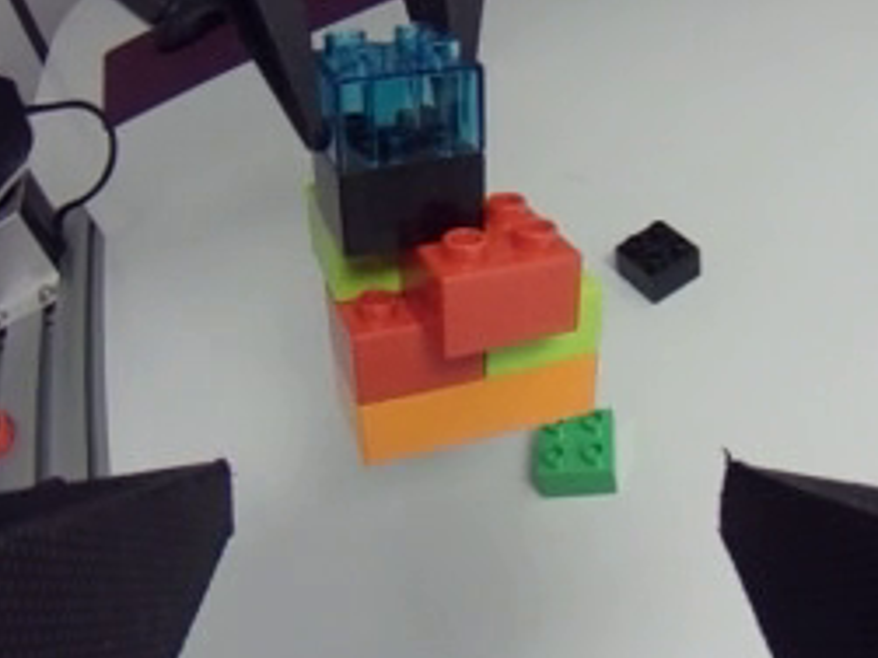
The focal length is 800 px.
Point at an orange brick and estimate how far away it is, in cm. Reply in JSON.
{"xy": [428, 421], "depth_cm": 18.5}
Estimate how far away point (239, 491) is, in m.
0.36
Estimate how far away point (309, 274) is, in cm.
47.1
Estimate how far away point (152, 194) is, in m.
0.59
